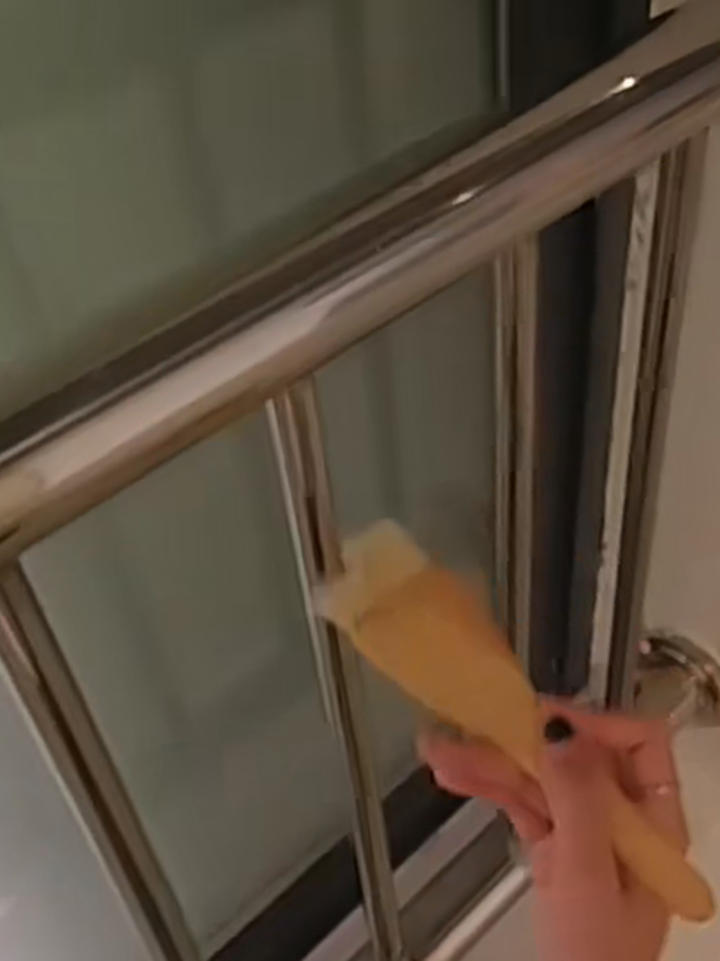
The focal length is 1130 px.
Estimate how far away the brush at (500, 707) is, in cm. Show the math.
Opposite edges: (317, 587), (714, 913)
Physical span across the line of sight ≈ 19.7 cm
Apparent span = √((714 - 317)² + (913 - 587)²) = 514 px
Distance from the camera = focal length · physical span / apparent span = 1130 · 19.7 / 514 = 43.3 cm
